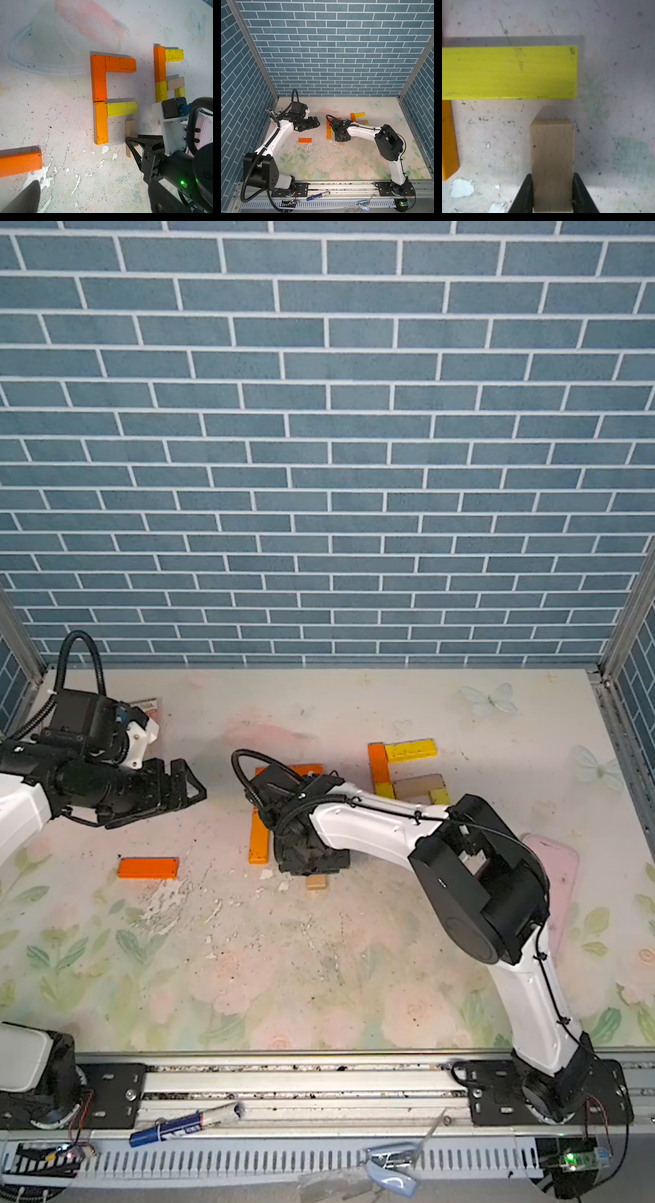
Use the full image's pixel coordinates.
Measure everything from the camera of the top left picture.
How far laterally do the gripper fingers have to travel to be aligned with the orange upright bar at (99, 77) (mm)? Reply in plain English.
The lateral shift required before the jaws line up with the orange upright bar at (99, 77) is 10 mm to the right.
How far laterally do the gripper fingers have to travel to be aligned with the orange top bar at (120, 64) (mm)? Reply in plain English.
The lateral shift required before the jaws line up with the orange top bar at (120, 64) is 61 mm to the right.
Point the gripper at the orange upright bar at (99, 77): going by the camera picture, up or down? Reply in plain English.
To line up on the orange upright bar at (99, 77), the camera view shows the gripper should go up.
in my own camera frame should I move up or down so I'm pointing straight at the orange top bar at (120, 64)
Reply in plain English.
For the fingers to point right at the orange top bar at (120, 64), the wrist-cam view says move up.
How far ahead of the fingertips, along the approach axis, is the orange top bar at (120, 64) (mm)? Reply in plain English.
Counting only the direction the gripper points, the orange top bar at (120, 64) is ahead of the jaw tips by 228 mm.
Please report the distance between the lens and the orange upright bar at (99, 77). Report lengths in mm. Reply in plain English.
The z-distance from the camera to the orange upright bar at (99, 77) is 251 mm.
